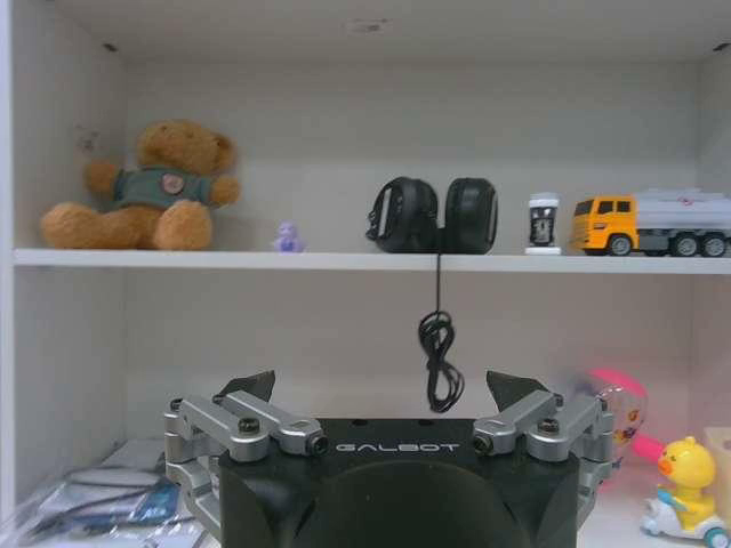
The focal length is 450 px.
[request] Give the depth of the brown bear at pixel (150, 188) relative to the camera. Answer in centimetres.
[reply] About 63.6 centimetres.
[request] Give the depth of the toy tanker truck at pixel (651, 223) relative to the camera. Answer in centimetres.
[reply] About 60.5 centimetres.
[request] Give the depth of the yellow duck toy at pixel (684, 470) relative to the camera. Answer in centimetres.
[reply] About 53.8 centimetres.
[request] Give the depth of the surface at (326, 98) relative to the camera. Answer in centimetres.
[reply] About 74.9 centimetres.
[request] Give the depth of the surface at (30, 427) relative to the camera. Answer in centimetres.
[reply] About 56.0 centimetres.
